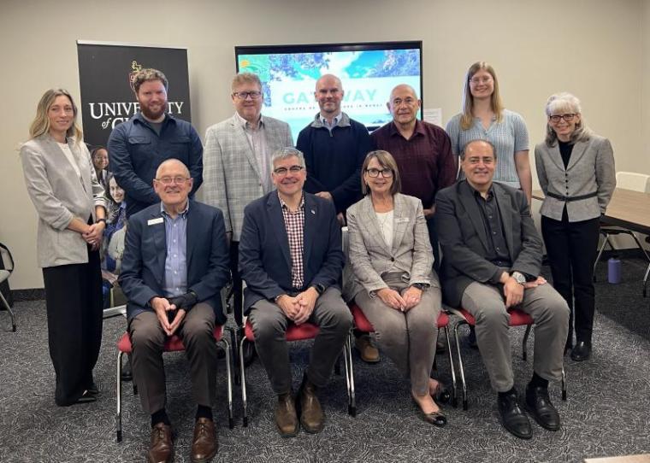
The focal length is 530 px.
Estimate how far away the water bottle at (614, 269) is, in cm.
477.3
